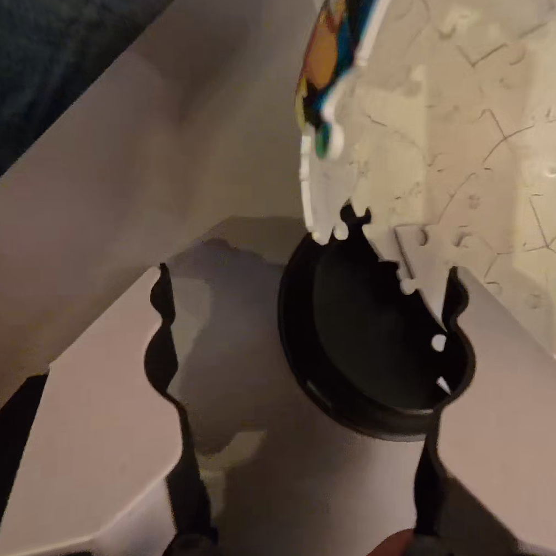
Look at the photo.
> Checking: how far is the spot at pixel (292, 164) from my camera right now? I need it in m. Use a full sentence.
Measured from the camera, the spot at pixel (292, 164) is 0.176 m away.
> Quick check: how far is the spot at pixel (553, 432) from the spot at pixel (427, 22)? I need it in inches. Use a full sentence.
Measured in 3D, the distance from the spot at pixel (553, 432) to the spot at pixel (427, 22) is 3.4 in.
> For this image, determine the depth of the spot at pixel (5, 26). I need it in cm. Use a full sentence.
Relative to the camera, the spot at pixel (5, 26) sits at a depth of 20.8 cm.
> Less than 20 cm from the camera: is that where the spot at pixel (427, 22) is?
Yes
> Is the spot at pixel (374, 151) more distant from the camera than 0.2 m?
No
